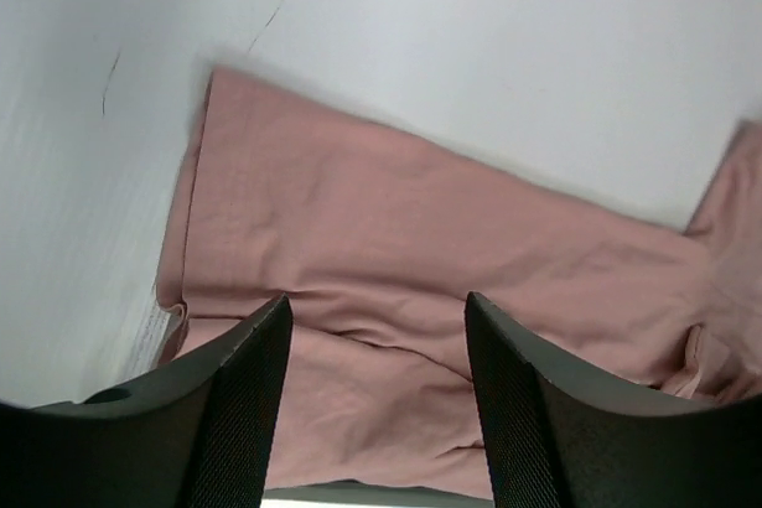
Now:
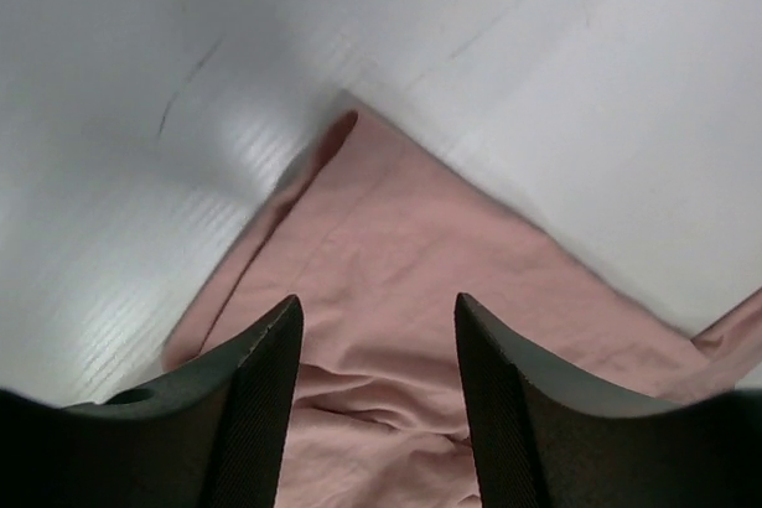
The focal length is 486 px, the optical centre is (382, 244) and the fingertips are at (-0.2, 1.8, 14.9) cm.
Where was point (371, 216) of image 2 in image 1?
[263, 145]
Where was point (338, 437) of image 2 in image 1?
[323, 350]
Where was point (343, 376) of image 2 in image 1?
[304, 292]
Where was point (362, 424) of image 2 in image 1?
[342, 340]
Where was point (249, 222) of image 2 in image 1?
[180, 163]
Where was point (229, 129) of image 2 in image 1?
[144, 102]
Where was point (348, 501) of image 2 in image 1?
[361, 425]
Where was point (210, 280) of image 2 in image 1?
[168, 219]
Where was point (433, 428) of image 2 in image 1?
[412, 339]
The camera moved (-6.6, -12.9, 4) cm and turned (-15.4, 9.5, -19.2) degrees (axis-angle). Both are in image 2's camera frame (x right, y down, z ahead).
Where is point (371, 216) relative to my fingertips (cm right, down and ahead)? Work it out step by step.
In image 1: (263, 145)
Lens distortion: small
Without the rotation = (263, 145) rotated by (15.4, -9.5, 19.2) degrees = (226, -67)
Parallax in y = -67 - 216 = -283 px
Pixels from centre = -67 - 244 = -311 px
Depth = (focal length × move down - pixels from centre × move ahead) / parallax = (486 × (-12.9) - (-311) × 4) / (-283) = (-6269.4 - (-1244)) / (-283) = -5025.4 / (-283) = 17.8 cm
Right of the camera = (x - centre x) × depth / focal length = (371 - 382) × 17.8 / 486 = -0.4 cm
Down from the camera = (y - centre y) × depth / focal length = (216 - 244) × 17.8 / 486 = -1.0 cm
From the fingertips = (right, down, depth) - fingertips = (-0.4, -1.0, 17.8) - (-0.2, 1.8, 14.9) = (-0.2, -2.8, 2.9) cm
Between the fingers? no
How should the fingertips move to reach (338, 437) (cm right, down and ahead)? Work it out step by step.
In image 1: (323, 350)
Lens distortion: small
Without the rotation = (323, 350) rotated by (15.4, -9.5, 19.2) degrees = (231, 182)
Parallax in y = 182 - 437 = -255 px
Pixels from centre = 182 - 244 = -62 px
Depth = (focal length × move down - pixels from centre × move ahead) / parallax = (486 × (-12.9) - (-62) × 4) / (-255) = (-6269.4 - (-248)) / (-255) = -6021.4 / (-255) = 23.6 cm
Right of the camera = (x - centre x) × depth / focal length = (338 - 382) × 23.6 / 486 = -2.1 cm
Down from the camera = (y - centre y) × depth / focal length = (437 - 244) × 23.6 / 486 = 9.4 cm
From the fingertips = (right, down, depth) - fingertips = (-2.1, 9.4, 23.6) - (-0.2, 1.8, 14.9) = (-1.9, 7.6, 8.7) cm
Between the fingers? no
